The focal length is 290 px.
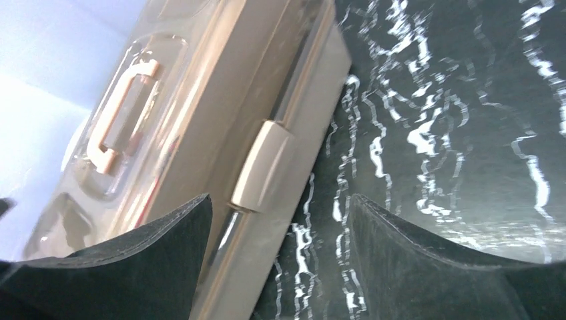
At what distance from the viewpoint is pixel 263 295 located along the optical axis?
0.38 meters

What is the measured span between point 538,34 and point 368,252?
1.117 ft

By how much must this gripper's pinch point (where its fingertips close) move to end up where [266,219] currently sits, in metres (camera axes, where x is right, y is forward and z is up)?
(-0.011, 0.180, -0.047)

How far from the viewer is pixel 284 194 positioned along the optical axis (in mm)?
345

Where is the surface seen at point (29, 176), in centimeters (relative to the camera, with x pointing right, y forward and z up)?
(-64.2, 72.4, -3.4)

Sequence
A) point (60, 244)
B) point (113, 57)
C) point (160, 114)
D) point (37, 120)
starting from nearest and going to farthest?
point (160, 114) → point (60, 244) → point (113, 57) → point (37, 120)

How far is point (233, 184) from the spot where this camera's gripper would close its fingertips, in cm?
14.1

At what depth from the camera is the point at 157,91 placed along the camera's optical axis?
0.883ft

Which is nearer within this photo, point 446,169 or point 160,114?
point 160,114

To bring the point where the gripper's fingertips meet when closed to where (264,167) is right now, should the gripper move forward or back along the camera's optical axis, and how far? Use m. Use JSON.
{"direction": "forward", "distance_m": 0.136}

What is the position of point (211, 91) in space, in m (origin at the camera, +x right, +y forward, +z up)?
(-0.063, 0.254, 0.063)

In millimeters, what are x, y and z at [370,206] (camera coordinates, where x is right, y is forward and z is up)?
(37, 122, -18)

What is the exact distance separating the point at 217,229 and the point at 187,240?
0.582ft

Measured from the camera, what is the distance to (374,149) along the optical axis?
1.177ft

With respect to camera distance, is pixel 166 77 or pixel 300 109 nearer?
pixel 166 77

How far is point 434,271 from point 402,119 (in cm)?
31.4

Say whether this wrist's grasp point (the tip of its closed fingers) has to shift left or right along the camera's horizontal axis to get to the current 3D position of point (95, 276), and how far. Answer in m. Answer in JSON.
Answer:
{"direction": "left", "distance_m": 0.030}

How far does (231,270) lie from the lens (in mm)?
301

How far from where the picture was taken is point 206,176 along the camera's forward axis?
26.4cm

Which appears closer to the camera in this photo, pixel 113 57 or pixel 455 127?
pixel 455 127

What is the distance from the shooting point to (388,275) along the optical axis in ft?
0.31

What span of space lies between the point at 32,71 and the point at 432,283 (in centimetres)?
92.9

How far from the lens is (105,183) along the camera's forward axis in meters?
0.27

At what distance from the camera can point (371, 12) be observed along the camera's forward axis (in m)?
0.43

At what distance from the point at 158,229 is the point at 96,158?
245mm

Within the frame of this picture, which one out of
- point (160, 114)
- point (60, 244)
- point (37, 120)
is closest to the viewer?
point (160, 114)

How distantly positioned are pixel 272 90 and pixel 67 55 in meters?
0.60
